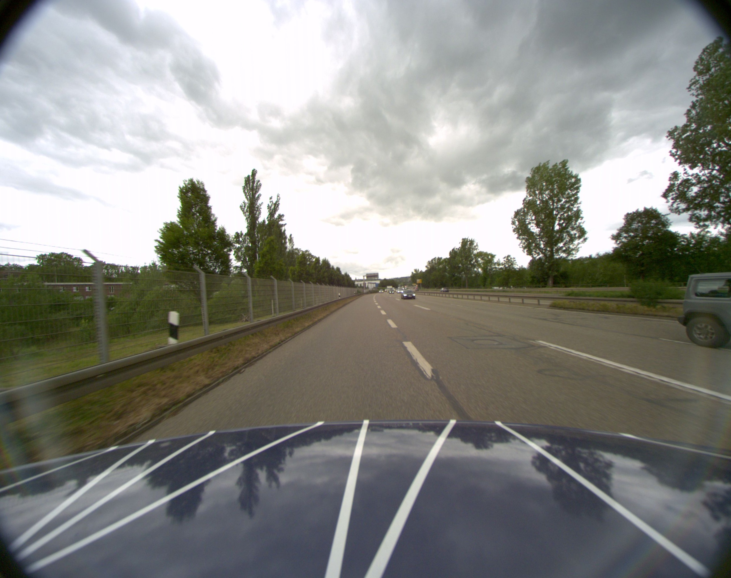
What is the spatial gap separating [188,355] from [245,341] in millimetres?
2000

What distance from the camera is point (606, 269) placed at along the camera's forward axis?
4535 cm

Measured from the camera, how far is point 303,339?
363 inches

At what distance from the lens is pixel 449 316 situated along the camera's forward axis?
521 inches

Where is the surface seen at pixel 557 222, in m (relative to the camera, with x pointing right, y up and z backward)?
(34.00, 12.37, -45.85)

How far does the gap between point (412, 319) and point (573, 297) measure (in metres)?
10.3

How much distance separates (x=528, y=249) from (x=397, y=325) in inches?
2010

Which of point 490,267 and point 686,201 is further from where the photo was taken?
point 490,267

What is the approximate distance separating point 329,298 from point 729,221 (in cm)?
4080

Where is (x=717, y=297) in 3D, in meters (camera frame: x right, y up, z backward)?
(8.00, -0.12, -5.86)

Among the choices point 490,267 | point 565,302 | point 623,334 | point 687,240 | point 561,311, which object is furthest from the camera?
point 490,267

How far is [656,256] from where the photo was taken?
100 feet

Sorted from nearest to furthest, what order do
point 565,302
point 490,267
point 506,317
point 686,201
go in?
point 506,317 → point 565,302 → point 686,201 → point 490,267

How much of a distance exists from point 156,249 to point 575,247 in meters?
58.1

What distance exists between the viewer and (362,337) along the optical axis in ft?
29.8

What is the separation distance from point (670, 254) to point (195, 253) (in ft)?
158

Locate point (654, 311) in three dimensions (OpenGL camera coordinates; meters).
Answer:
(7.74, -0.52, -6.92)

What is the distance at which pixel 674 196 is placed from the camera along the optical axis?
27954mm

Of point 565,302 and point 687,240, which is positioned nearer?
point 565,302

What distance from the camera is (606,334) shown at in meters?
7.83

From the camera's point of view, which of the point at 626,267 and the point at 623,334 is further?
the point at 626,267

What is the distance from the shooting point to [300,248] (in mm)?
75264

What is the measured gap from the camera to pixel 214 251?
34.9 ft
